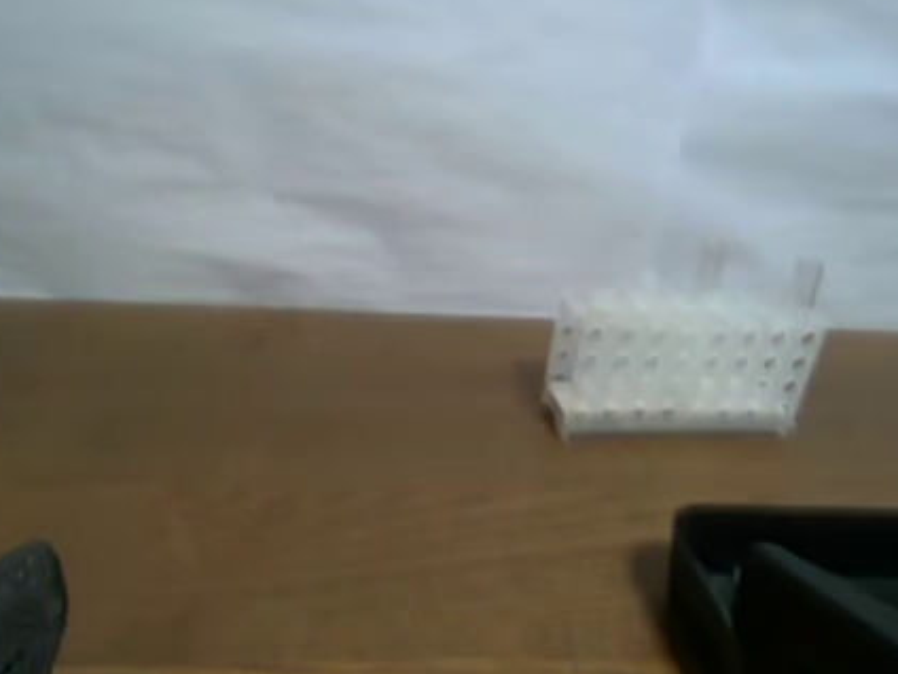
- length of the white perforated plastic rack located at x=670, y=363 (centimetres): 18.4
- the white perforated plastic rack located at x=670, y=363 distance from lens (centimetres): 46.7
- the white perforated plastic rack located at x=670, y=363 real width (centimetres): 9.6
